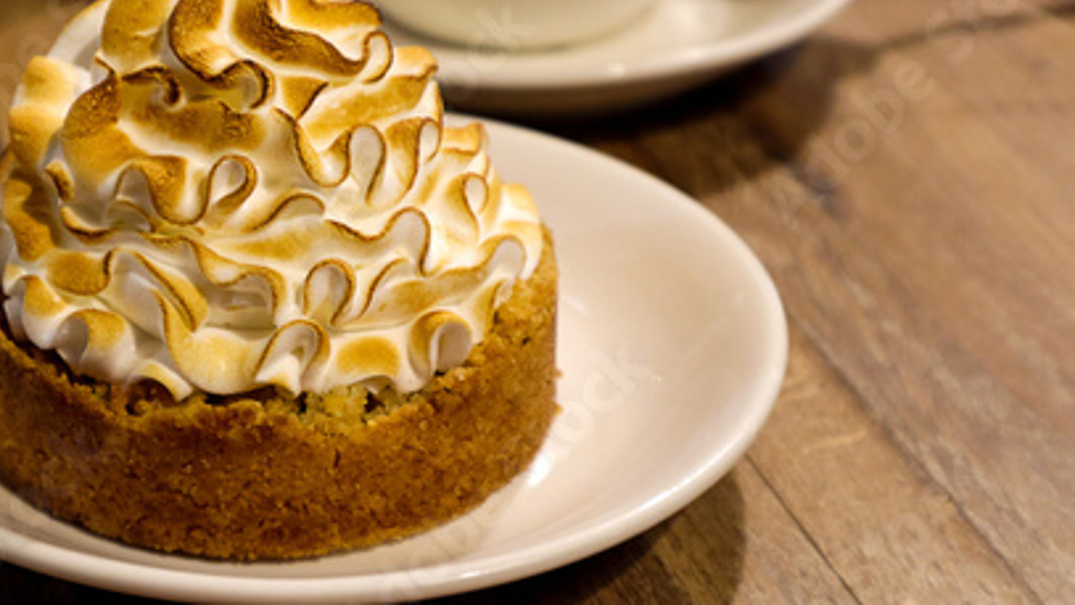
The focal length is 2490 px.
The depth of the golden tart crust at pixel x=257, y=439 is 36.2 cm.
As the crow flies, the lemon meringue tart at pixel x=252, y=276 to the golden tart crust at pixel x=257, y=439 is 2.4 cm.
